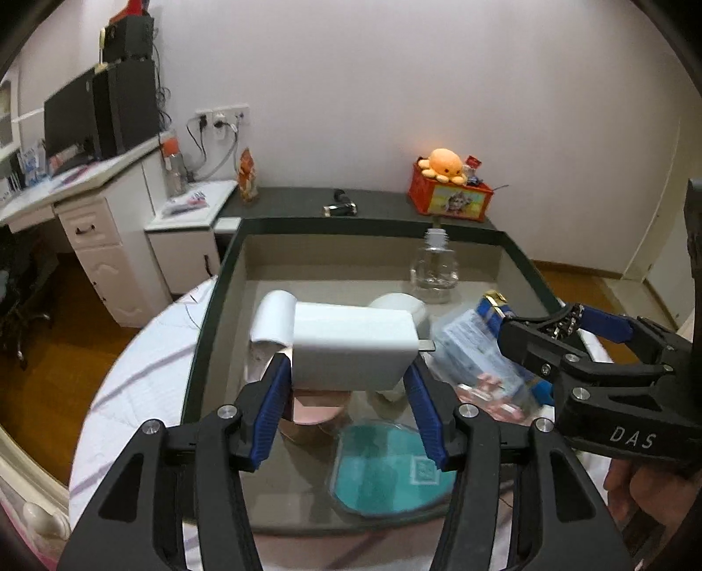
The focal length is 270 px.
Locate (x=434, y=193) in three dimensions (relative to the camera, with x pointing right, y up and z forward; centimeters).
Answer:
(36.1, 38.6, 100.1)

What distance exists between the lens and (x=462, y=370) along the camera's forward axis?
0.550 feet

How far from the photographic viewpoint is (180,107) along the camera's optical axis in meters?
0.816

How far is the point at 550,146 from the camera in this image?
39.59 inches

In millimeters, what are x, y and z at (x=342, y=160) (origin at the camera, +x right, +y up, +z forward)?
(-7, 564, 1093)

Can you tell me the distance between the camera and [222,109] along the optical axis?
864 mm

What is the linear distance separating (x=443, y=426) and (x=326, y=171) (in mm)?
1199

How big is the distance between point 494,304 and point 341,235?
147 millimetres

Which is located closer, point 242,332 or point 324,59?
point 242,332

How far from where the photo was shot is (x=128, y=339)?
929 millimetres

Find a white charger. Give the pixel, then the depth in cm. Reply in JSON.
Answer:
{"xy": [351, 347], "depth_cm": 10.2}

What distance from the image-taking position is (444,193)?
3.281ft

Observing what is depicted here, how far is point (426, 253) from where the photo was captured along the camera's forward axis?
0.240m

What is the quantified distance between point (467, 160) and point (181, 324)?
132.2 cm

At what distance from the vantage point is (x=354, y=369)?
0.361 feet

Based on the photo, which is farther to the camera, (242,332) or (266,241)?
(266,241)

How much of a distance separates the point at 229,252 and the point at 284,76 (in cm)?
103.7

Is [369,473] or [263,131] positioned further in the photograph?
[263,131]
